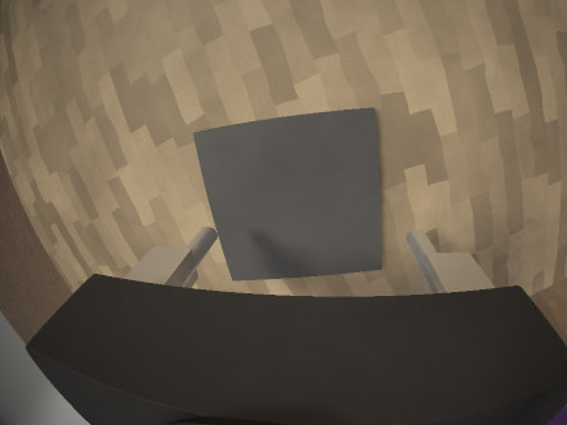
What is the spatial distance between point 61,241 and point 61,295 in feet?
7.524

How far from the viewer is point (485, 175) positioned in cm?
15.7

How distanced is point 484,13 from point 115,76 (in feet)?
0.804

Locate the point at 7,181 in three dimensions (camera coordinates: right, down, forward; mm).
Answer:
(-2060, -195, 1442)

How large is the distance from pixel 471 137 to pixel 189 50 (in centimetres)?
18.4

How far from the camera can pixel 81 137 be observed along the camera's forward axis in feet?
0.613

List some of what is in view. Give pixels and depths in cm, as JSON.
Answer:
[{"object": "tile", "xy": [295, 194], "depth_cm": 17.6}]

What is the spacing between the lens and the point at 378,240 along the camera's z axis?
181 mm

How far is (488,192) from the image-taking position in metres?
0.161

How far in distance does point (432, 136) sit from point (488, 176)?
5.2 centimetres

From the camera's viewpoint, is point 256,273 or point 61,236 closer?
point 256,273

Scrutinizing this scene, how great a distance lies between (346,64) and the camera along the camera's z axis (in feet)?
0.475

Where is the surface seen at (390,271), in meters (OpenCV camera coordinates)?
(0.077, 0.044, 0.196)

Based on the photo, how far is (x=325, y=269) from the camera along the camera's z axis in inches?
7.72

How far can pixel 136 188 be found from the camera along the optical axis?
197 millimetres

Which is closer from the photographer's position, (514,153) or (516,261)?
(514,153)

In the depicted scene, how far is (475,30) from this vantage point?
12.1cm

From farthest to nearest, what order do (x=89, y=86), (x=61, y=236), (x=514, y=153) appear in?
(x=61, y=236) > (x=89, y=86) > (x=514, y=153)
